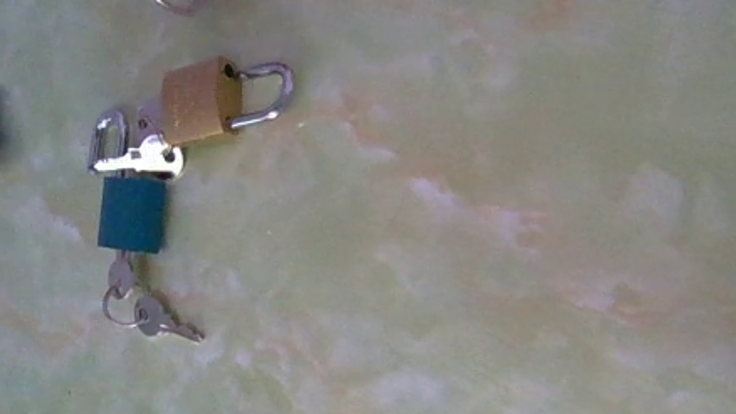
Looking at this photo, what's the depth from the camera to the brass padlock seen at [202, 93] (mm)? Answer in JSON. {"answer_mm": 203}
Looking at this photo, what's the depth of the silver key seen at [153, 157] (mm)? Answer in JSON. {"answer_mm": 219}
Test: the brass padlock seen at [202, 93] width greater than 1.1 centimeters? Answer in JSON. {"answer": true}
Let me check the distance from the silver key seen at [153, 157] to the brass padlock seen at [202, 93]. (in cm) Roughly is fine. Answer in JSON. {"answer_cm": 3}
